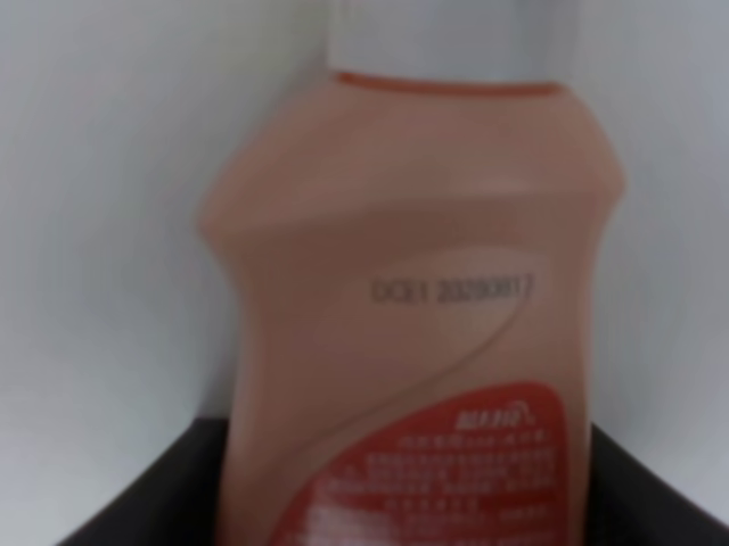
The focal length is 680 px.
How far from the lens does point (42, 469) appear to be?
128mm

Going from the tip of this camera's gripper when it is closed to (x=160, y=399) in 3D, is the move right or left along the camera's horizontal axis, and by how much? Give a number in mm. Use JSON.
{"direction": "left", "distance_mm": 41}

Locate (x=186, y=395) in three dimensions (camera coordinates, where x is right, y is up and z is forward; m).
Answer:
(-0.032, -0.021, 0.124)

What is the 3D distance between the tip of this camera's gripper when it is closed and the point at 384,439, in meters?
0.035

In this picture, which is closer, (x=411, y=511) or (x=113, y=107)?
(x=411, y=511)

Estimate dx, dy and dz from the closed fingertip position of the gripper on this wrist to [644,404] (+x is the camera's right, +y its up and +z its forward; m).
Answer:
(0.045, 0.008, 0.003)

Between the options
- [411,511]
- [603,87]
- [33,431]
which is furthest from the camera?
[33,431]

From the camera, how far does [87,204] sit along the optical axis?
0.373ft

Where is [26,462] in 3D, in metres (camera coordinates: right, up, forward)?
(-0.062, -0.034, 0.128)

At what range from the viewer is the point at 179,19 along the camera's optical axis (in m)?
0.104

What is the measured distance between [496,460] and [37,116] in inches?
3.41

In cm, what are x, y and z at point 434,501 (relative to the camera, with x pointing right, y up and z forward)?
(0.9, -2.8, 8.6)

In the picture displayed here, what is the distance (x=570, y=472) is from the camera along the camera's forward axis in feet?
0.311

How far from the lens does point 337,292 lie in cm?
9.0

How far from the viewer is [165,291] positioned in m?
0.118

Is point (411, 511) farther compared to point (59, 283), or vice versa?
point (59, 283)

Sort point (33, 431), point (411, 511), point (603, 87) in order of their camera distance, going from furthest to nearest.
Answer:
point (33, 431) > point (603, 87) > point (411, 511)

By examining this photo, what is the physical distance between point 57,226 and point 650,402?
0.107 metres

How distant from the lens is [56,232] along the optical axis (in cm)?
11.6

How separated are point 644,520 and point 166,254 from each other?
0.266 ft

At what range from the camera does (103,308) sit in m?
0.120

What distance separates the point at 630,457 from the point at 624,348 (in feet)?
0.087

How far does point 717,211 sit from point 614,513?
53 mm

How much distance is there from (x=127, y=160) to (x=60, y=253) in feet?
0.067

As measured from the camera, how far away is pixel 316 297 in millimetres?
91
